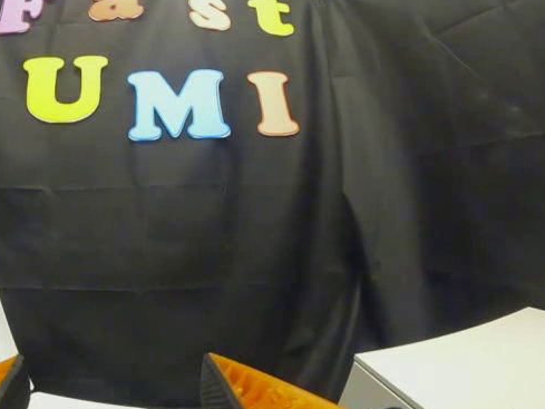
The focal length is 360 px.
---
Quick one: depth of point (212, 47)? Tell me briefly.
Point (212, 47) lies at roughly 129 cm from the camera.

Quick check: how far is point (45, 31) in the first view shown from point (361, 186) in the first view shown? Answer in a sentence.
The estimated distance from point (361, 186) in the first view shown to point (45, 31) in the first view shown is 138 cm.

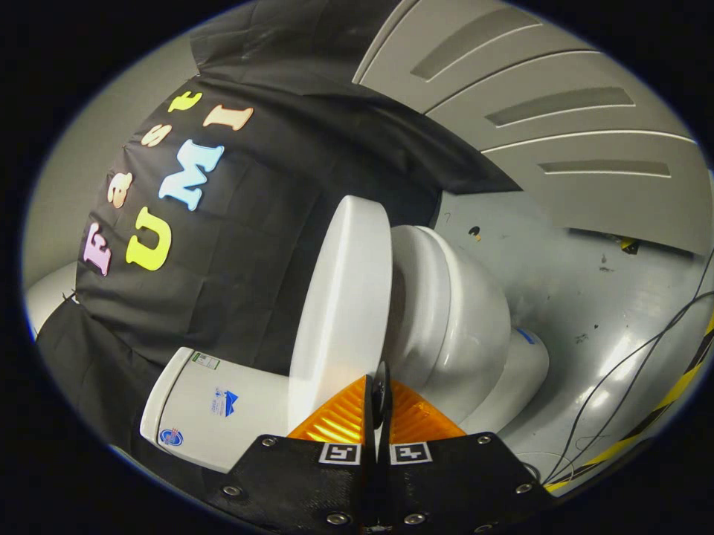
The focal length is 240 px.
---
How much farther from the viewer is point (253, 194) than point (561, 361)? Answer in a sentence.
Along the optical axis, point (253, 194) is offset behind point (561, 361) by 62 cm.

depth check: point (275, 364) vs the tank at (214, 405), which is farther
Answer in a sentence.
Comparing point (275, 364) with the tank at (214, 405), the object at greater depth is point (275, 364).

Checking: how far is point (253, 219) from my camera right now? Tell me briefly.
Point (253, 219) lies at roughly 100 cm from the camera.

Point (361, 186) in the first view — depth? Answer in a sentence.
The range from the camera to point (361, 186) in the first view is 114 cm.

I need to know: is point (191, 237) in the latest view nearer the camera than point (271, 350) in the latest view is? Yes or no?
yes

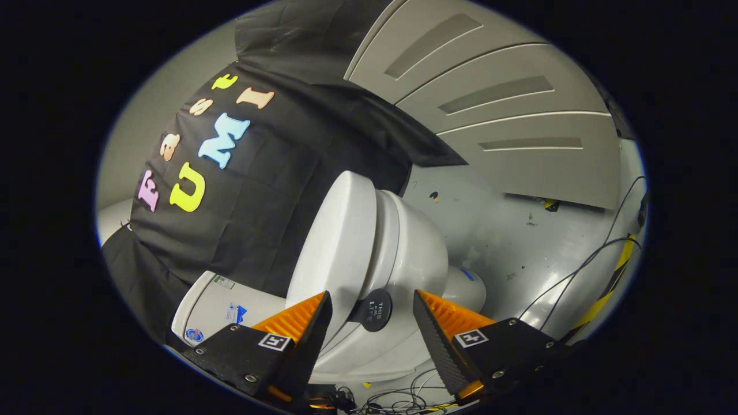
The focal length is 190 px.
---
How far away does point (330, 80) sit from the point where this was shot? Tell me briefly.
The scene depth at point (330, 80) is 67 cm.

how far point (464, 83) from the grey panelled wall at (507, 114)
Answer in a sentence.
Measured point to point, point (464, 83) and the grey panelled wall at (507, 114) are 8 cm apart.

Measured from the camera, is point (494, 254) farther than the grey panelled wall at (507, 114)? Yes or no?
yes

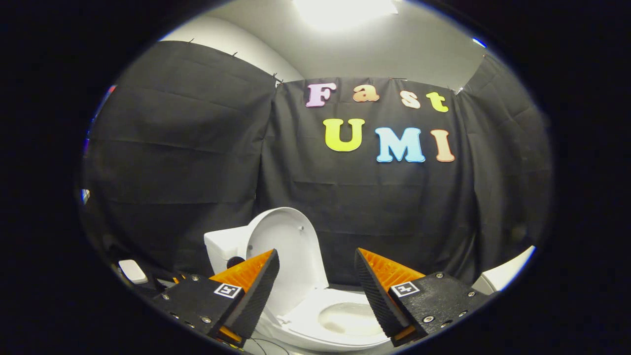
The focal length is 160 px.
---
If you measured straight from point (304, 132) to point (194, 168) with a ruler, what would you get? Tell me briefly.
The distance separating point (304, 132) and point (194, 168) is roughly 90 cm.

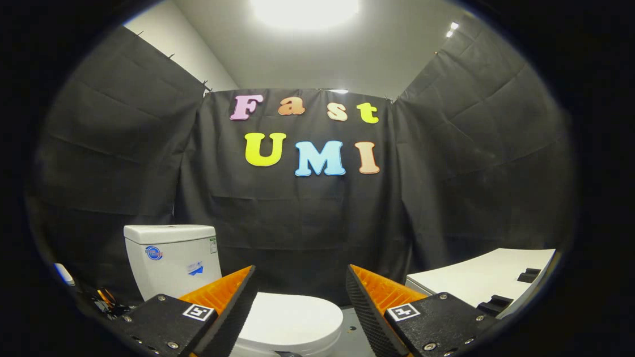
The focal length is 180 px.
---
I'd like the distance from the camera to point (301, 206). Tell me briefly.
The scene depth at point (301, 206) is 122 cm.

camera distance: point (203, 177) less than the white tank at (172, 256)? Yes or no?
no

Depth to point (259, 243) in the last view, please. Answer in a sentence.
The depth of point (259, 243) in the last view is 113 cm.

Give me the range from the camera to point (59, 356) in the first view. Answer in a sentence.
Point (59, 356) in the first view appears at a camera distance of 101 cm.

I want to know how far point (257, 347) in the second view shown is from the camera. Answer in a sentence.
The photo places point (257, 347) in the second view shown at a depth of 109 cm.

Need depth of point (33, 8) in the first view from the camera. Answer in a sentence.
The distance between the lens and point (33, 8) in the first view is 106 cm.

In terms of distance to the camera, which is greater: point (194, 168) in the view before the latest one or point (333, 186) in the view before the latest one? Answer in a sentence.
Of point (194, 168) in the view before the latest one and point (333, 186) in the view before the latest one, the one sitting further away is point (333, 186) in the view before the latest one.

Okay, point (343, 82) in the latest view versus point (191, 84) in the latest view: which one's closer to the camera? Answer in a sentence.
Checking point (343, 82) in the latest view against point (191, 84) in the latest view, the one with less depth is point (191, 84) in the latest view.

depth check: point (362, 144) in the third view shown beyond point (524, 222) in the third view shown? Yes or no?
yes

